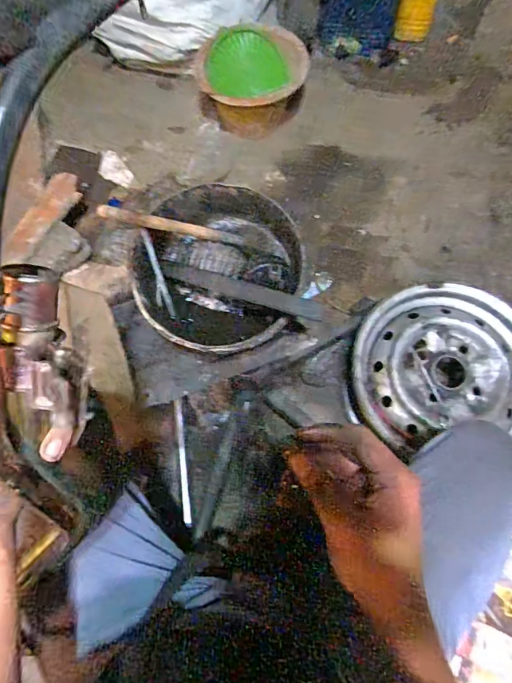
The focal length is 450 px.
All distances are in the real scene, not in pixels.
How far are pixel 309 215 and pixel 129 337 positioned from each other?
0.69m

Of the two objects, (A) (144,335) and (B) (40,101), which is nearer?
(A) (144,335)

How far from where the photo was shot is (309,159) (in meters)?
1.10

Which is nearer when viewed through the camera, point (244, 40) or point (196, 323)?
point (196, 323)

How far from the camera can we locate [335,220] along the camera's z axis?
1.09 metres

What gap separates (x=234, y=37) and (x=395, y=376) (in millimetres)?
856

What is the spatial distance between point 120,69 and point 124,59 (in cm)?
2.6

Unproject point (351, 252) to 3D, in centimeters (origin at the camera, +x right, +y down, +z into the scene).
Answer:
(23.0, -21.4, 108.0)

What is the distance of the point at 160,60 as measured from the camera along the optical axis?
1.12 metres

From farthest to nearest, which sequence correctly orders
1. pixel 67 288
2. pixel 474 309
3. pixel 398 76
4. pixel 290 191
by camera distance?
pixel 398 76, pixel 290 191, pixel 67 288, pixel 474 309

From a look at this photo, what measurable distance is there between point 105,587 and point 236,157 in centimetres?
97.8

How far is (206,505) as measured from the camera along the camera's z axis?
0.84m

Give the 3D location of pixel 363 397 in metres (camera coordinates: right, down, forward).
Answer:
(0.190, 0.100, 0.795)

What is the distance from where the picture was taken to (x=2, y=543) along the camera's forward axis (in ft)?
1.03

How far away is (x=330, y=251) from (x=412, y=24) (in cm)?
65.4

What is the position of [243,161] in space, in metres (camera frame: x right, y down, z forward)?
(-0.031, -0.456, 1.136)

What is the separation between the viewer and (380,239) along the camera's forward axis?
105.2cm

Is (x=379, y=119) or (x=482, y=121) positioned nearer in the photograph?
(x=482, y=121)

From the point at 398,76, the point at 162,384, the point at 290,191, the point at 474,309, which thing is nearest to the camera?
the point at 162,384

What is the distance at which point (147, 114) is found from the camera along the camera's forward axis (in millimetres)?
1149

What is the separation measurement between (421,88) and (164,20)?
71.7 centimetres

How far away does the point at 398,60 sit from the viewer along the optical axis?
1.26 metres

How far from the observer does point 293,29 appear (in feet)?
3.90
